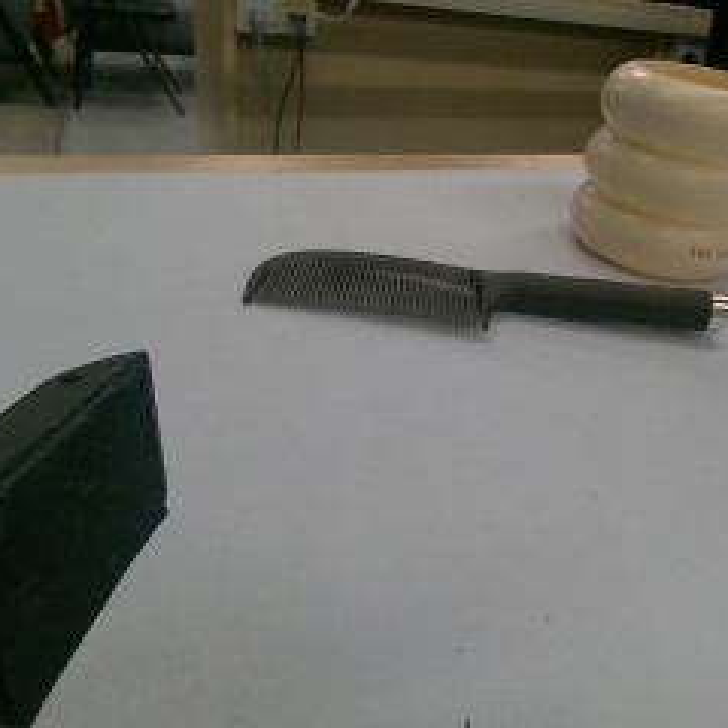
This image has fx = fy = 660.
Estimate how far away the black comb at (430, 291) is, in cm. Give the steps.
Actual size ~ 21.9 cm
Endpoints: (252, 271), (722, 324)
Size in pixels = sqrt((722 - 252)**2 + (324 - 271)**2) = 473 px
Distance from the camera = focal length * actual size / size in pixels = 660 * 21.9 / 473 = 30.6 cm
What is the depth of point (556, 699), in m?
0.149
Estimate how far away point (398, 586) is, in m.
0.170
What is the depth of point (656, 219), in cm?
34.3
